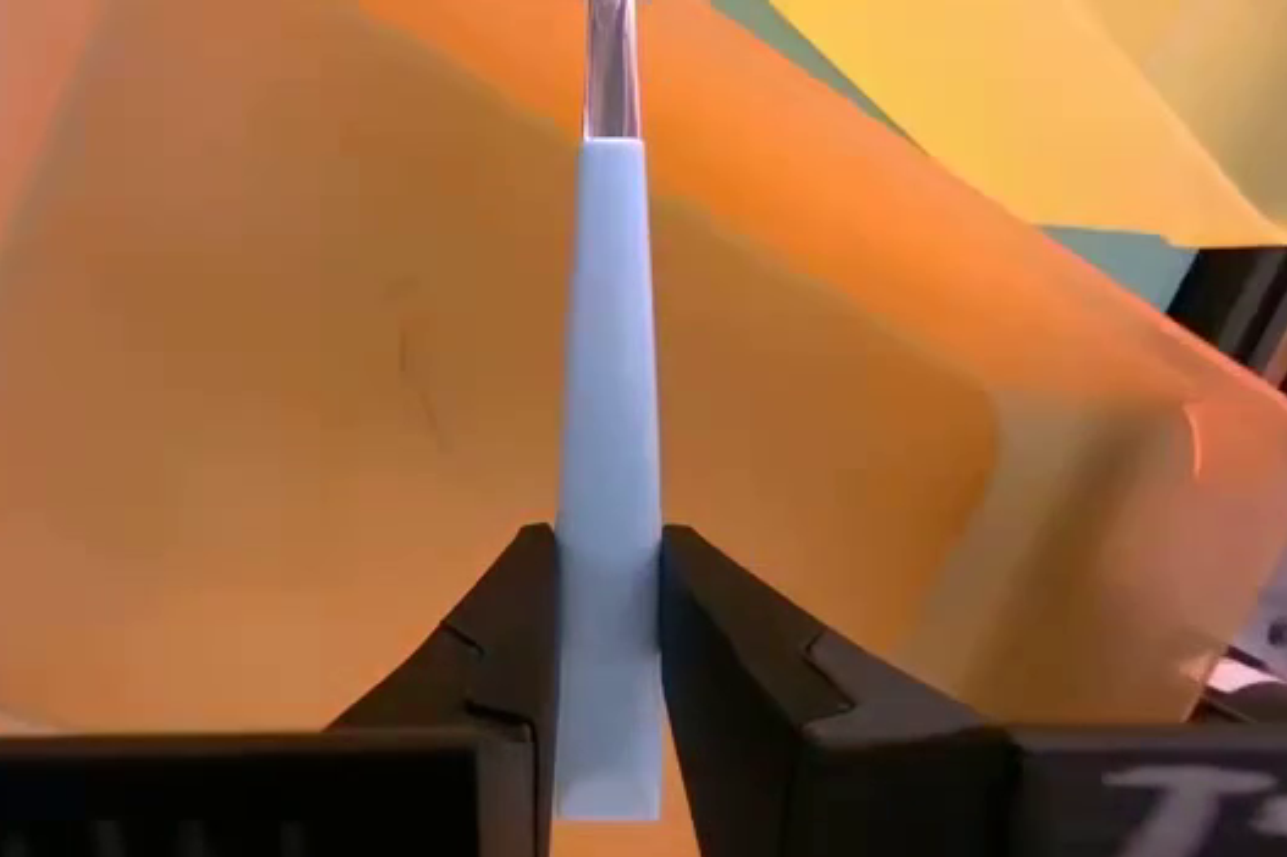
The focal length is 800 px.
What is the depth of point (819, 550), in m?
0.202
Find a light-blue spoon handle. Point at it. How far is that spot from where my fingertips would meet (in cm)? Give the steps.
Where the fingertips would meet: at (628, 574), depth ~ 10.9 cm
Light-blue spoon handle: at (604, 367), depth ~ 10.1 cm
Ahead = object depth - fingertip depth = 10.1 - 10.9 = -0.8 cm
Right of the fingertips ~ -0.4 cm
Down from the fingertips ~ -2.8 cm
Straight-line distance = sqrt(ahead**2 + right**2 + down**2) = sqrt((-0.8)**2 + (-0.4)**2 + (-2.8)**2) = 2.9 cm
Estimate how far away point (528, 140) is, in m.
0.170
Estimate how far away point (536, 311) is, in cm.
17.8
